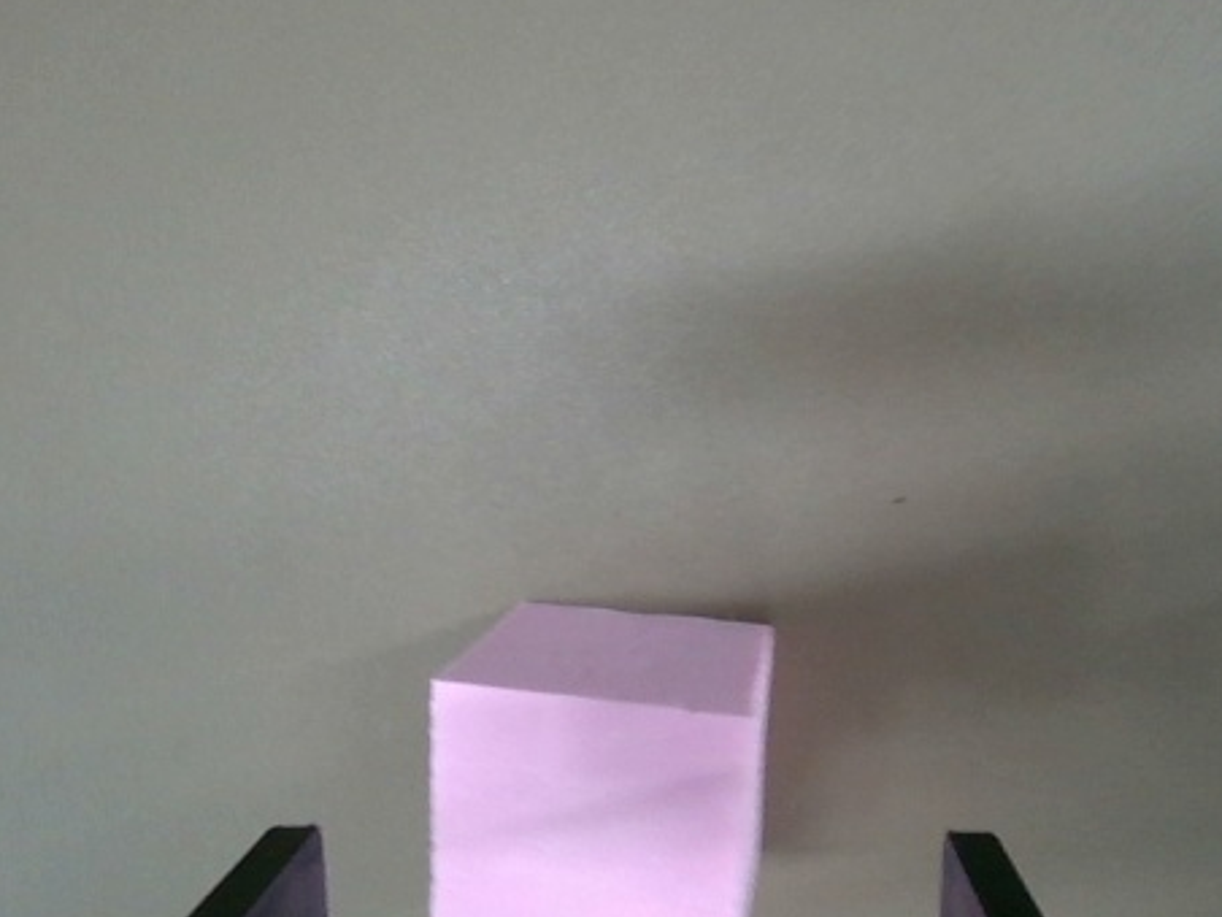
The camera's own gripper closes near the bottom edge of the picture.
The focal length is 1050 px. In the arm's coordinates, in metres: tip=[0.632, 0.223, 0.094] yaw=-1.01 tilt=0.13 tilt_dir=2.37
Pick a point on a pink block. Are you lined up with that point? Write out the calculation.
Pink block: pixel (601, 793)
Where the gripper would land: (669, 798)
Gap right in the picture ~ -0.013 m
Gap up in the picture ~ 0.000 m
Picture right, in the arm's axes = (cos(yaw), sin(yaw)) = (cos(-1.01), sin(-1.01)) = (0.532, -0.847)
Picture up, in the arm's axes = (-sin(yaw), cos(yaw)) = (0.847, 0.532)
Move = gap right * picture right + gap up * picture up = -0.013 * (0.532, -0.847) + 0.000 * (0.847, 0.532) = (-0.007, 0.011) m
Goal = tip + move = (0.632, 0.223) + (-0.007, 0.011) = (0.625, 0.234) m
Distance to move = sqrt((-0.007)**2 + 0.011**2) = 0.013 m
Lined up (within 0.02 m)? 0.013 < 0.02, so yes
